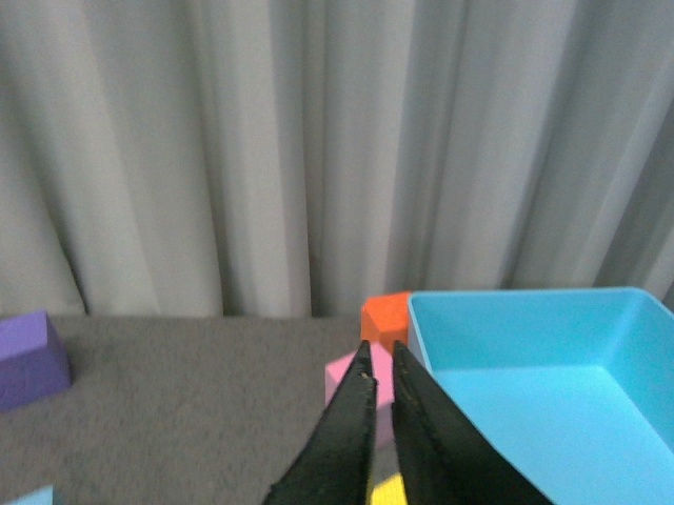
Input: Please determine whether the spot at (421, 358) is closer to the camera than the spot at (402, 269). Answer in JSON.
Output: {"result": true}
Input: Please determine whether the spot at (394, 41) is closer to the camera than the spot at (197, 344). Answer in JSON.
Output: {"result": true}
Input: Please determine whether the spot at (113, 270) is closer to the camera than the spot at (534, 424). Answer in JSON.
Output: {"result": false}
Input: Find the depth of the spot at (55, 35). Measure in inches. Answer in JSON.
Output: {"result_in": 14.7}
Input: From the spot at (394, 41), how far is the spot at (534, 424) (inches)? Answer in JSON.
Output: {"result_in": 15.4}
